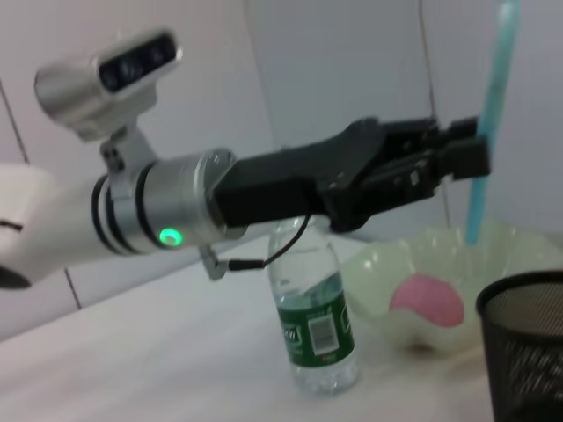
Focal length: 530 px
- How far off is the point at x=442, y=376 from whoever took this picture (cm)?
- About 44.3cm.
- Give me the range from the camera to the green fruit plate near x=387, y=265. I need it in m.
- About 0.597m.
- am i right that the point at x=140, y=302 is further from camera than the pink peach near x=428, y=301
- Yes.
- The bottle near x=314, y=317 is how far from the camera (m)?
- About 0.436m.
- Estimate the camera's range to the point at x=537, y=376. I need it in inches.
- About 11.5in.
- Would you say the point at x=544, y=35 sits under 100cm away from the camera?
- Yes.
